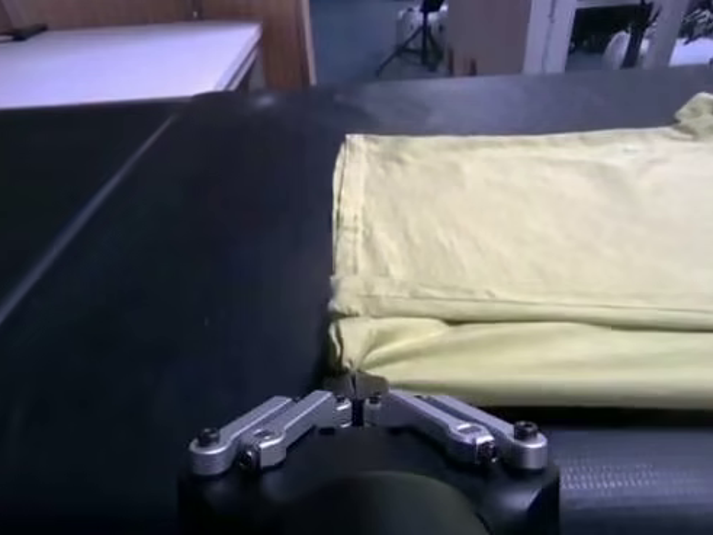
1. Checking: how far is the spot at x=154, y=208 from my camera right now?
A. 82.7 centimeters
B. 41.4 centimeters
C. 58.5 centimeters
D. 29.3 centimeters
B
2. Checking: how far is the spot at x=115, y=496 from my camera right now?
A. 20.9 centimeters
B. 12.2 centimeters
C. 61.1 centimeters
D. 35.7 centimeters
A
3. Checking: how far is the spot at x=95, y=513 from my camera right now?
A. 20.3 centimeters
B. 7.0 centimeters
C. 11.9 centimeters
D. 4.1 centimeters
A
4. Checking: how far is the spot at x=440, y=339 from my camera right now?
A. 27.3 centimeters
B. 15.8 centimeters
A
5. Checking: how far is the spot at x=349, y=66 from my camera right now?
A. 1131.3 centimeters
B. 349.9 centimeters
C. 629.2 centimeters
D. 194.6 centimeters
B
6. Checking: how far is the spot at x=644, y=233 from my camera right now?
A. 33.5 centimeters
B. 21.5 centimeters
A
